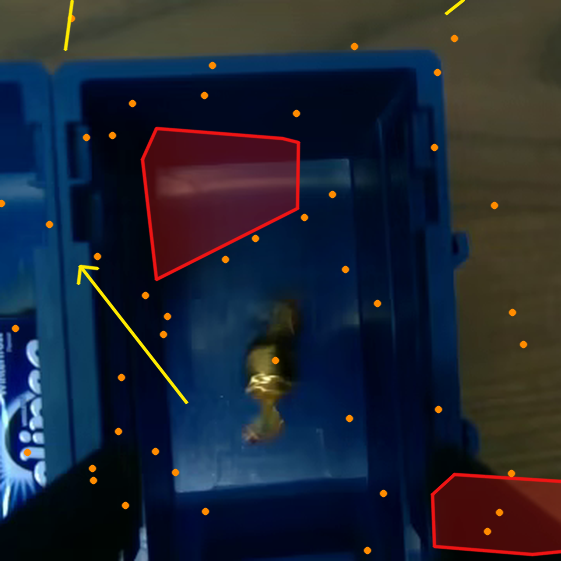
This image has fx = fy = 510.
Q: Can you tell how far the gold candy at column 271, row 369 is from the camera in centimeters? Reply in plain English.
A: The distance from the camera to the gold candy at column 271, row 369 is 19.7 cm.
